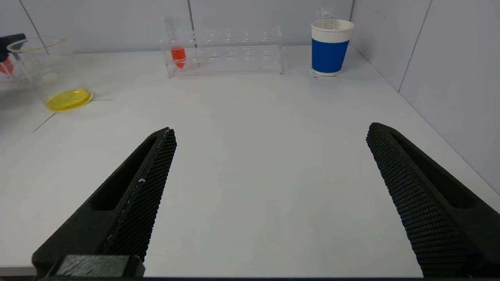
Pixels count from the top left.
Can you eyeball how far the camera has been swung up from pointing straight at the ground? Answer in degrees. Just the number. 52
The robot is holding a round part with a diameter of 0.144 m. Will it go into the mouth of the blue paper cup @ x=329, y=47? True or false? False
